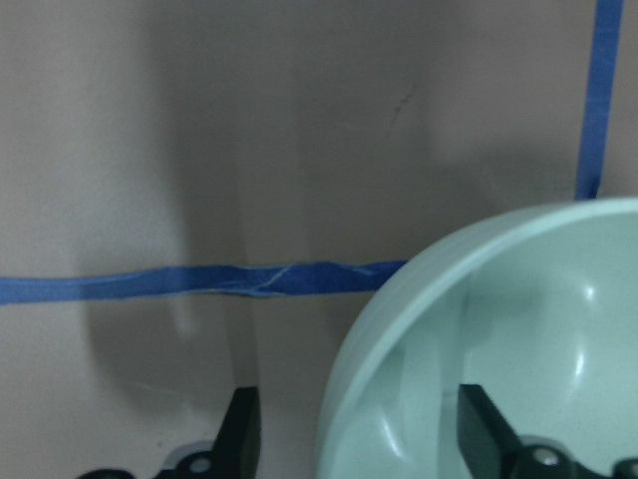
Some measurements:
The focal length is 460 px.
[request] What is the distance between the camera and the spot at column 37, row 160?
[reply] around 131 millimetres
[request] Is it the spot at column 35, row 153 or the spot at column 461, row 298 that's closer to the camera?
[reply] the spot at column 35, row 153
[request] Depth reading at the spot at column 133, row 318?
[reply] around 145 millimetres
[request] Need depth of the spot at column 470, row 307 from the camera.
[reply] around 158 millimetres
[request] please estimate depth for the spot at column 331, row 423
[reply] around 140 millimetres
